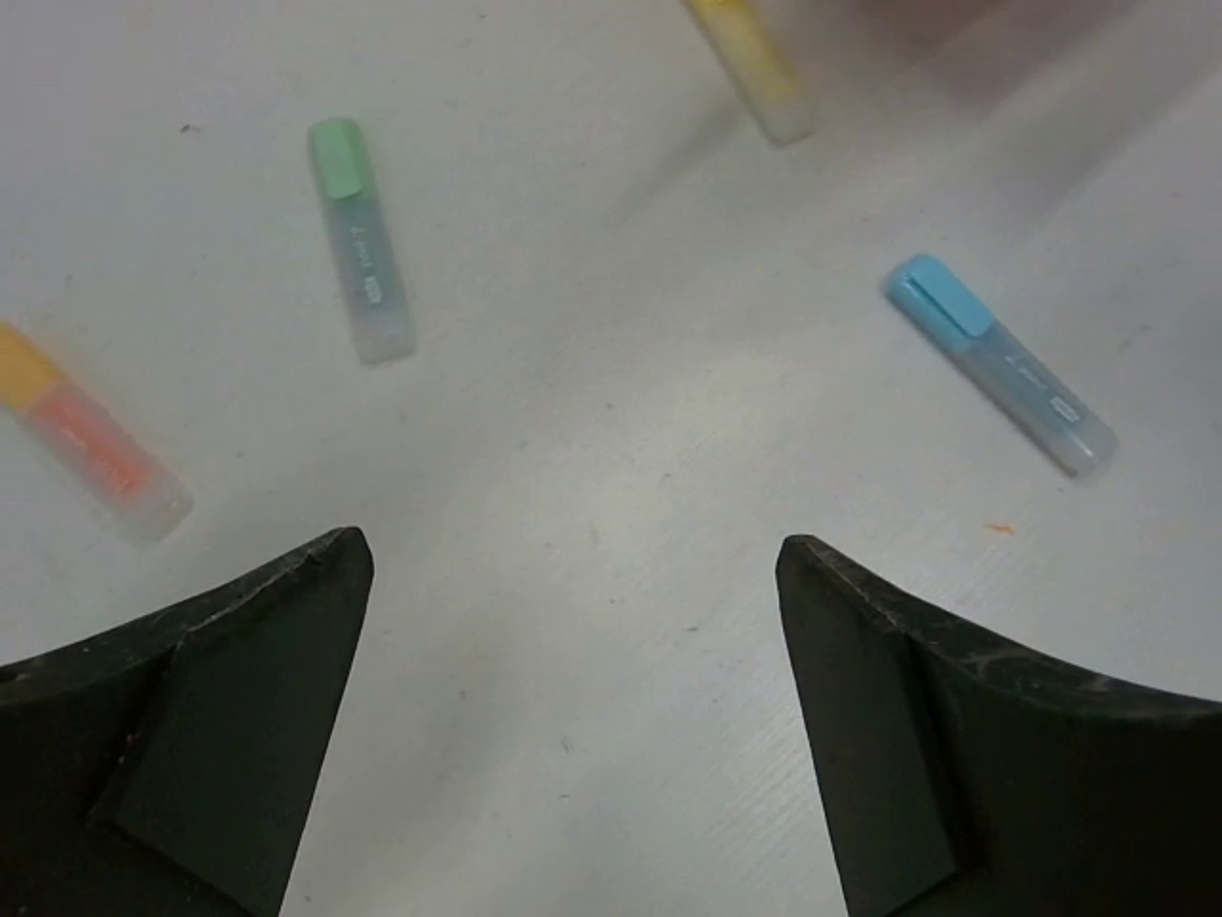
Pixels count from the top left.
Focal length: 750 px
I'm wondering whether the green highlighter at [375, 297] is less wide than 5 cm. yes
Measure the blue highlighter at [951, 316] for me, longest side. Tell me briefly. 12 cm, roughly.
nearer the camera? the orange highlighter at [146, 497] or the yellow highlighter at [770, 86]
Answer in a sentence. The orange highlighter is closest.
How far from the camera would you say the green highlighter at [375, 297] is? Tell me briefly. Somewhere near 32 cm.
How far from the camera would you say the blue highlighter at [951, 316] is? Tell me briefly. 32 cm.
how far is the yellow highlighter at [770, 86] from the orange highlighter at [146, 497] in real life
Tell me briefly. 33 cm or so.
